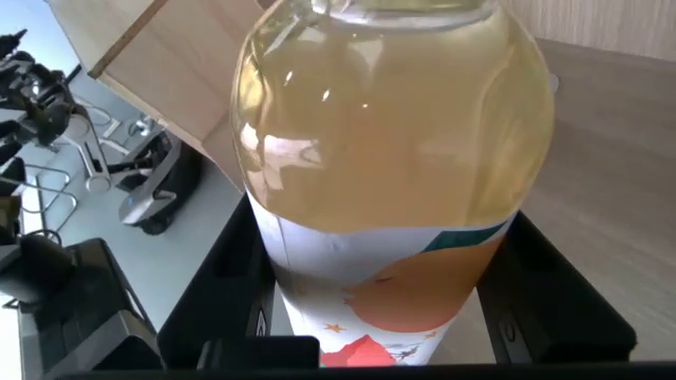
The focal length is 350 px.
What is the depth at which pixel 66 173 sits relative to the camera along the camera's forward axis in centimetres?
285.0

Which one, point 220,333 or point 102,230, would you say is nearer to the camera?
point 220,333

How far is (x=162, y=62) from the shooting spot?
0.70 metres

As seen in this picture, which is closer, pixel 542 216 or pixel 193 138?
pixel 542 216

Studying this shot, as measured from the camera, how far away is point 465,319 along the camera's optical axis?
0.38 m

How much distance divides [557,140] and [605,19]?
13.8cm

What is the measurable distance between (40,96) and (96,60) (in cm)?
108.6

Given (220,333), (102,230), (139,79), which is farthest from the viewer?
(102,230)

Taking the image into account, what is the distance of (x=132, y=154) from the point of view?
1.97 meters

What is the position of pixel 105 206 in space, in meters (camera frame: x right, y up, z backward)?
(-1.609, -0.125, -2.369)

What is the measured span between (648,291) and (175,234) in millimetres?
1928

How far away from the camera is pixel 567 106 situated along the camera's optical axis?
433mm

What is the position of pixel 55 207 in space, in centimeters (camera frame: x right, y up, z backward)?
(-223.5, -15.1, -270.5)

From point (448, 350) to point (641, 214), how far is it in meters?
0.24

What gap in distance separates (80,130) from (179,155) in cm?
43.2

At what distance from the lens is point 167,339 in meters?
0.07

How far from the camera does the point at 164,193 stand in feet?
5.88

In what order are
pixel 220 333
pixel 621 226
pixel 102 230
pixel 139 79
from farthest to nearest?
pixel 102 230 > pixel 139 79 > pixel 621 226 > pixel 220 333

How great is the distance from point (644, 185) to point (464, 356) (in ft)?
0.85

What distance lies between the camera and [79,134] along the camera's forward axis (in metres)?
1.57

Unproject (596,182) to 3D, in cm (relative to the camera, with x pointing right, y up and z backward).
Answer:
(28.7, 0.7, -37.9)

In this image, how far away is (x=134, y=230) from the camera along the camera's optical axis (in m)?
2.05

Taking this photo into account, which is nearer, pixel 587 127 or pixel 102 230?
pixel 587 127
